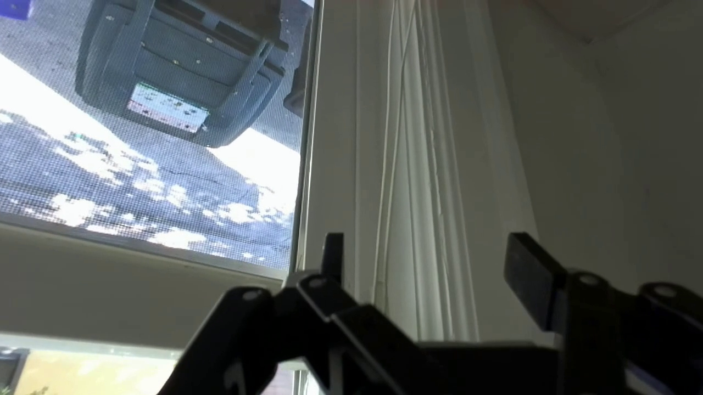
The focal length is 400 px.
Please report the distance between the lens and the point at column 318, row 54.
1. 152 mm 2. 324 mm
2

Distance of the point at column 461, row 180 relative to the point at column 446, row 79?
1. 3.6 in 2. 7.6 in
1

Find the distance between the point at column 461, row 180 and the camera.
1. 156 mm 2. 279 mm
2

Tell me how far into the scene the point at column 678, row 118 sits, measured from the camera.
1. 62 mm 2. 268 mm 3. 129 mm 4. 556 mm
4

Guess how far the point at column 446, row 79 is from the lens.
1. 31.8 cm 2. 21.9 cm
1

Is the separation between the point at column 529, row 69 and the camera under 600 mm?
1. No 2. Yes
2

